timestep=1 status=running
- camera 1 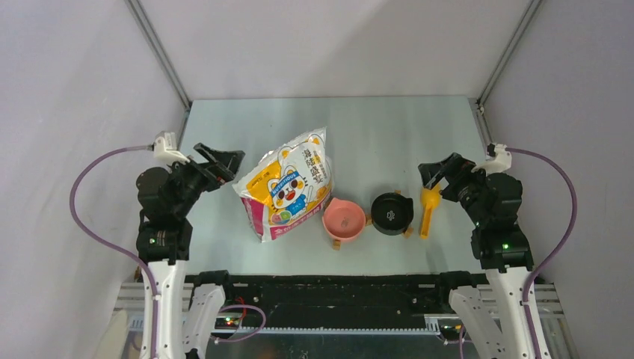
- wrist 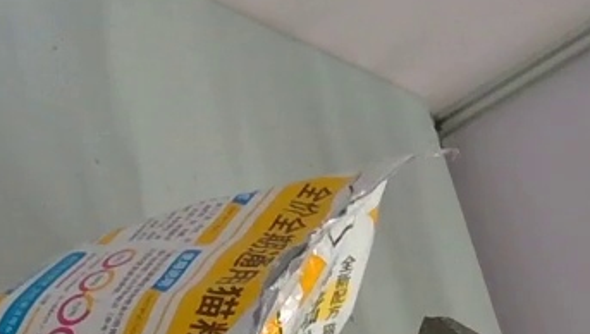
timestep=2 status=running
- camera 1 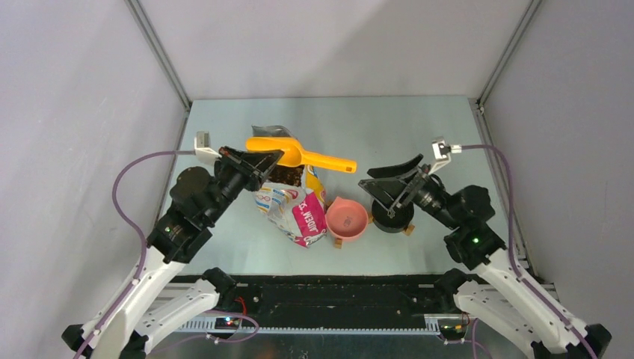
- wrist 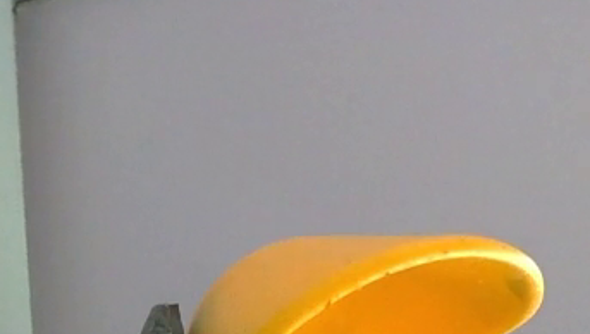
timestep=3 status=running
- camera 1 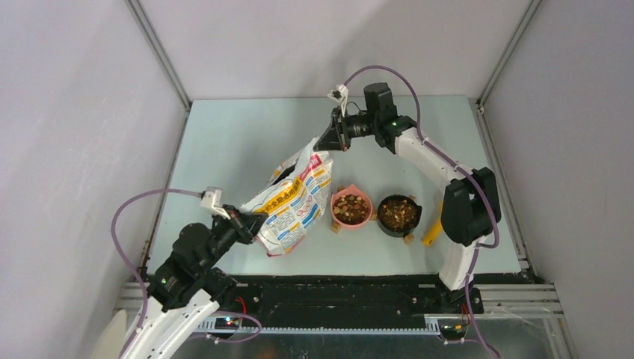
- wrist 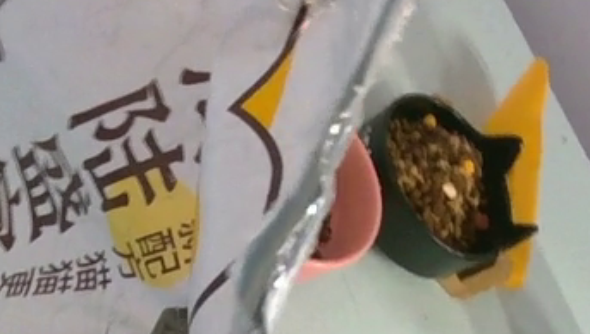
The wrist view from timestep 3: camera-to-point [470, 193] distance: 21.5in
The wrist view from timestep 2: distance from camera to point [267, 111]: 36.5in
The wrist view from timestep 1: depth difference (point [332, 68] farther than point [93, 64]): 12.4in
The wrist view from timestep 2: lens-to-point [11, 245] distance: 32.5in
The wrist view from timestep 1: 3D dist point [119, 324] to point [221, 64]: 20.2in
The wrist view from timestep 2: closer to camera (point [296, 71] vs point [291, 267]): point [291, 267]
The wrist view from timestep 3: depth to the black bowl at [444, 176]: 21.1in
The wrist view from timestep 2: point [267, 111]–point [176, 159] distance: 5.1in
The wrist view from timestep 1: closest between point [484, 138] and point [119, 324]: point [119, 324]
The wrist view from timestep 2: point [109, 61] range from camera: 38.3in
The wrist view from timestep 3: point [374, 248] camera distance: 20.7in
